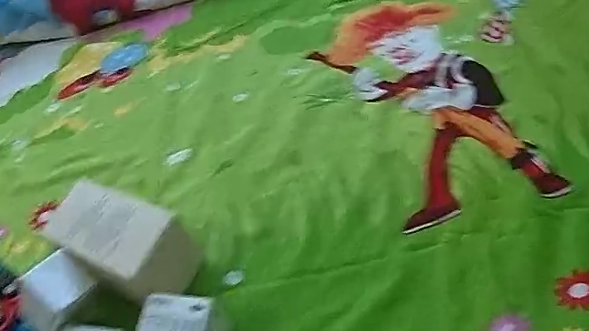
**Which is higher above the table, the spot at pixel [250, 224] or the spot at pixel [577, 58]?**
The spot at pixel [577, 58].

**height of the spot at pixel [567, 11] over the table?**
Around 4.8 centimetres.

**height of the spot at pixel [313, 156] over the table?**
Around 0.0 centimetres.

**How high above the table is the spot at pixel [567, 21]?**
Around 4.4 centimetres.

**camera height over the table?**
Around 27.4 centimetres.

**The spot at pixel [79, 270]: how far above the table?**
Around 4.1 centimetres.

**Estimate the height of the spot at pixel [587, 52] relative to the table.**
Around 3.7 centimetres.

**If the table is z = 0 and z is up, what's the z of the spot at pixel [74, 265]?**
Around 4.3 centimetres.

